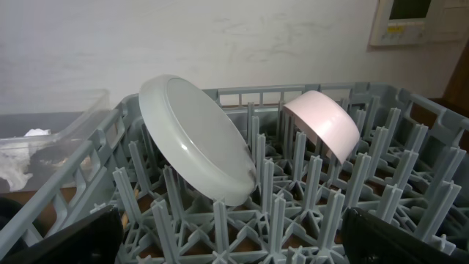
[INFO] closer to fingertips, the white plate at (201, 143) vs the grey rack at (379, 178): The white plate.
[INFO] the white tissue at (17, 152) offset from fingertips along pointing direction: 7.7 inches.
[INFO] the white tissue at (17, 152) offset from gripper (L/R): 11.2 inches left.
